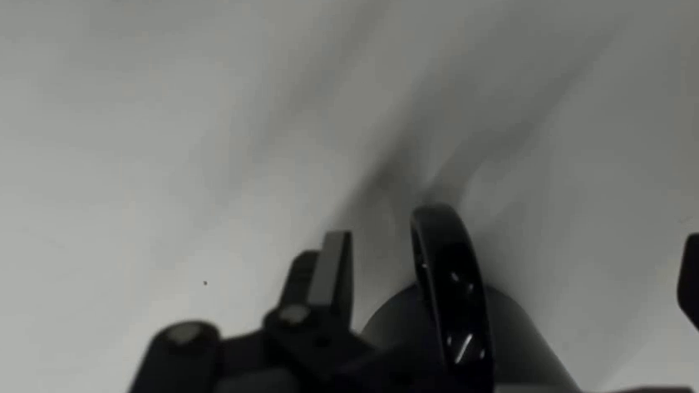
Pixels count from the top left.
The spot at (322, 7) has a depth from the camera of 23.3 cm.
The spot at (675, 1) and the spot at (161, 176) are 21.2 cm apart.
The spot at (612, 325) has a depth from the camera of 25.1 cm.
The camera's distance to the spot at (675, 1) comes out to 22.5 cm.
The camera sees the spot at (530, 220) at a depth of 24.4 cm.
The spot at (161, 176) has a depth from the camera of 24.8 cm.
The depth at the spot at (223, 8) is 23.5 cm.
